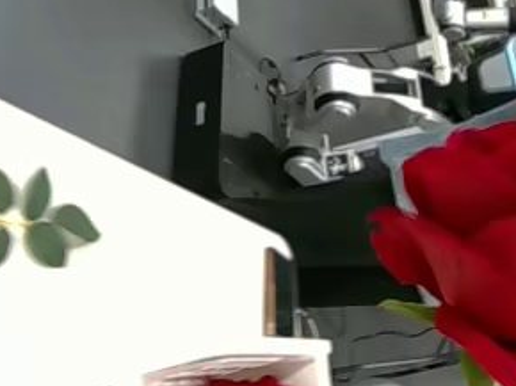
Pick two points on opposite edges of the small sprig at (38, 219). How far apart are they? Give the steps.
Actual span ≈ 8.4 cm
Edge pixels: (36, 261), (41, 169)
Apparent span = √((41 − 36)² + (261 − 169)²) = 92 px
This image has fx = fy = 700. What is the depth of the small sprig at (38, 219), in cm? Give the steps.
Distance from the camera = focal length × actual span ÷ apparent span = 700 × 8.4 ÷ 92 = 63.9 cm
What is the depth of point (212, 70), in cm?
238.2
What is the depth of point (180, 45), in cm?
251.5
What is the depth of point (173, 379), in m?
0.713
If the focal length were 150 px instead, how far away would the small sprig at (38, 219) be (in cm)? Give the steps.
Distance from the camera = focal length × actual span ÷ apparent span = 150 × 8.4 ÷ 92 = 13.7 cm
